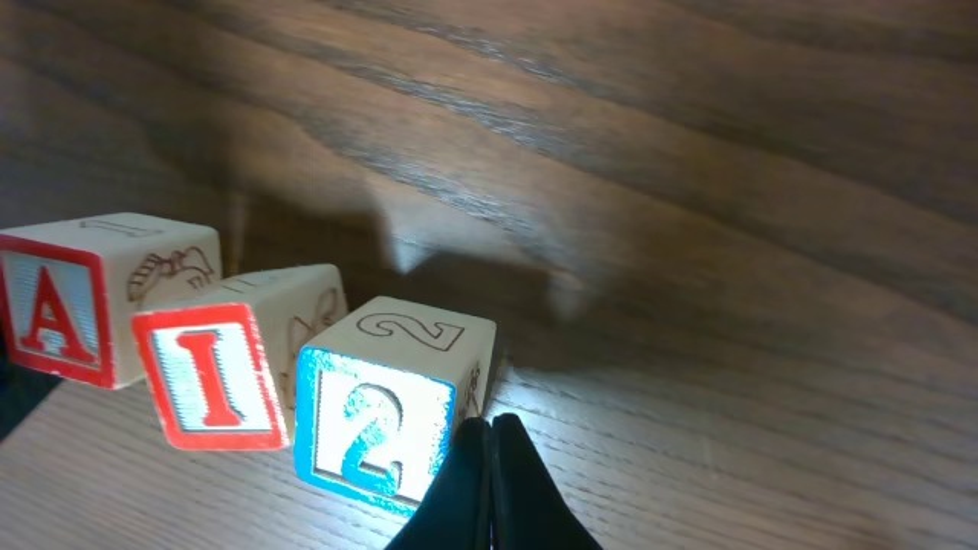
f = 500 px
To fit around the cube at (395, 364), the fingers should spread 0.030 meters.
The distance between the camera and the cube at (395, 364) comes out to 0.085 meters.
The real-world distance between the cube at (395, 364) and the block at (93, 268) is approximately 0.064 meters.
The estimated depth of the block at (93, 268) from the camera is 0.095 meters.
